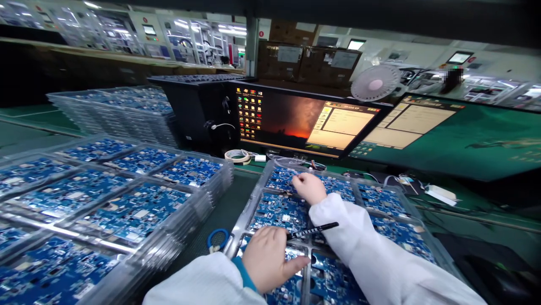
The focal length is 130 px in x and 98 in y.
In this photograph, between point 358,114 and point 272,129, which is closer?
point 358,114

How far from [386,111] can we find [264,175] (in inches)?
16.96

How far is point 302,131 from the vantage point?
476 mm

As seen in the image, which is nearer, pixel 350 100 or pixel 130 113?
pixel 350 100

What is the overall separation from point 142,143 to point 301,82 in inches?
31.17

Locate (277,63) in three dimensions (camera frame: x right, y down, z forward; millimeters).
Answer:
(9, -586, 667)

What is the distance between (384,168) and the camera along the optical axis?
0.612m

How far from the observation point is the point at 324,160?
640mm

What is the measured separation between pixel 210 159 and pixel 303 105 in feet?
1.178

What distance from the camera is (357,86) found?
1.077 feet

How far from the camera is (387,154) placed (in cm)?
51.0

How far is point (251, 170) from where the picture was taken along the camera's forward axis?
1.769 feet

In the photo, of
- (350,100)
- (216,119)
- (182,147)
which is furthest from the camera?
(182,147)

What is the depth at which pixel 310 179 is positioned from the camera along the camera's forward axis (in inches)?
12.98

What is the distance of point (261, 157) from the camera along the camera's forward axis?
23.19 inches

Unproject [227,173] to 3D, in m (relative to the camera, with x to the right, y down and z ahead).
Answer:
(-0.148, 0.084, 0.407)

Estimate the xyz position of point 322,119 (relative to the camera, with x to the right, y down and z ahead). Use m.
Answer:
(0.146, -0.138, 0.422)

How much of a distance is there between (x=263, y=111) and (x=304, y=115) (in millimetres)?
131

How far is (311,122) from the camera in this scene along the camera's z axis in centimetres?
43.5

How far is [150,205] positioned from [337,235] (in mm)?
374

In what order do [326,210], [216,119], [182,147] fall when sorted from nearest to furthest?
[326,210] < [216,119] < [182,147]

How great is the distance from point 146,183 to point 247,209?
258 mm
